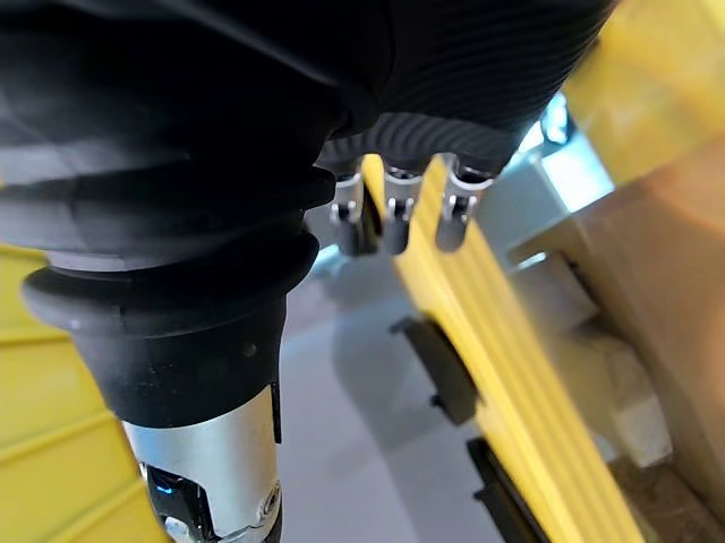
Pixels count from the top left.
Measure the straight-line distance from the spot at x=459, y=242 to the spot at x=651, y=484. [cm] Roughly is fine. Tell me briefly.

51 cm

What depth would a depth sensor at the camera report for the spot at x=393, y=92? [cm] Roughly is fine. Tell me briefly.

Estimated at 8 cm.

Could you estimate how far the spot at x=236, y=399 is from the camera? [cm] Roughly is fine. Tell me briefly.

8 cm.

Say the depth of the spot at x=651, y=484. [cm] Roughly is fine. Tell me briefly.

Close to 44 cm.

How much more distant from the viewpoint is the spot at x=249, y=479 than the spot at x=547, y=51? [cm] Roughly is fine. Answer in a sentence.

The spot at x=249, y=479 is farther by 2 cm.

How far off is the spot at x=636, y=434 from whoever took this picture? [cm] Roughly is fine. Tell me briefly.

43 cm.

